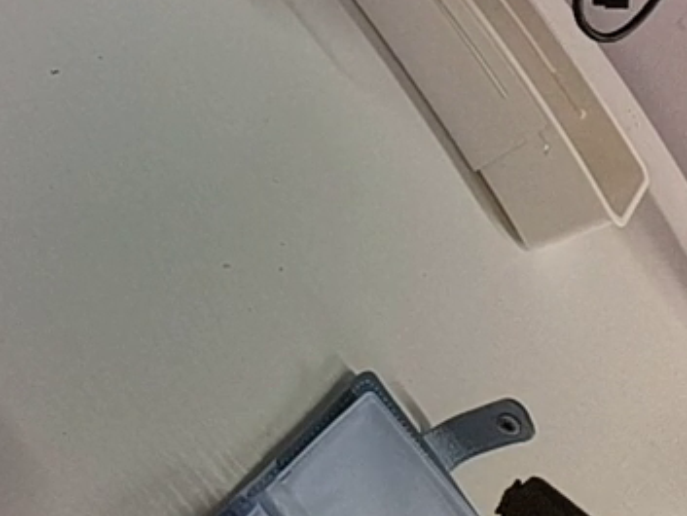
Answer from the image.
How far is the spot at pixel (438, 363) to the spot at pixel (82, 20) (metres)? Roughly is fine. Somewhere around 0.22 m.
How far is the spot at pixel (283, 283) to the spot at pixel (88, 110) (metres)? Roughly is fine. Somewhere around 0.10 m.
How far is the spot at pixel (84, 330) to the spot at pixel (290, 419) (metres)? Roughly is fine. Somewhere around 0.08 m.
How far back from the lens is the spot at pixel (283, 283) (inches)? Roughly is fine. 10 in, roughly.
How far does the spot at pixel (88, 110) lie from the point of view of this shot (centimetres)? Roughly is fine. Approximately 23 cm.
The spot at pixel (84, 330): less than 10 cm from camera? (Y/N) N
